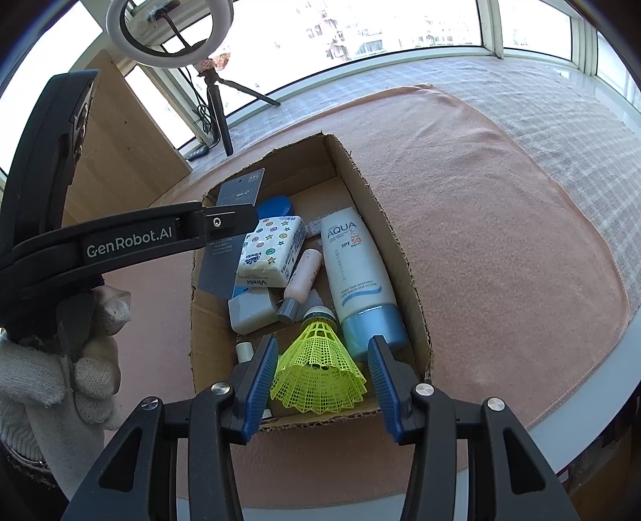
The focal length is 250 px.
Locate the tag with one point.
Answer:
[230,237]

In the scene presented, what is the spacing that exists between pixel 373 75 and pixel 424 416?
64.3 cm

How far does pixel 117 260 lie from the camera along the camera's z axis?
0.062m

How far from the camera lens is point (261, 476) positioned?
172 mm

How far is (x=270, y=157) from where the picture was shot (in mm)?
254

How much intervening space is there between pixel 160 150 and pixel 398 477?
0.660 m

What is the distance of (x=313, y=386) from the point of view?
168mm

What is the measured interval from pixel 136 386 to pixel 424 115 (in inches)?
23.87

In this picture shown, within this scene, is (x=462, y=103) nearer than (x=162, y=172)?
Yes

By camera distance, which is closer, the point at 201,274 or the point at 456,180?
the point at 201,274

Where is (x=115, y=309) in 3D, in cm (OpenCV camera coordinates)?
(-11.7, 1.8, 10.3)

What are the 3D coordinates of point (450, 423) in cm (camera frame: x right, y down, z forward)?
(3.9, 4.4, 5.7)

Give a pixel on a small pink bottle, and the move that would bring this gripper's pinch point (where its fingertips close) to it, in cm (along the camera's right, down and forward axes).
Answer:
[303,280], offset (-1.7, -3.4, 8.1)

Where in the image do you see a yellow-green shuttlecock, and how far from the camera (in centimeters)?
(318, 362), 12.9 centimeters

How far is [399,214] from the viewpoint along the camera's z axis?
0.797 ft

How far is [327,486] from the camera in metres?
0.154

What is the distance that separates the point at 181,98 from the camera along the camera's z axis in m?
0.383

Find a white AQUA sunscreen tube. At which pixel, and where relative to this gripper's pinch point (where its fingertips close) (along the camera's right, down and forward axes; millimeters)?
[356, 273], offset (25, -40, 60)

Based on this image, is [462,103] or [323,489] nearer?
[323,489]

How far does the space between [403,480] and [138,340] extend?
39.4 cm

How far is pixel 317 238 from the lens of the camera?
25.6 centimetres

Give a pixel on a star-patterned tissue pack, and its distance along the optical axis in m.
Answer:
(270,250), 0.209 m
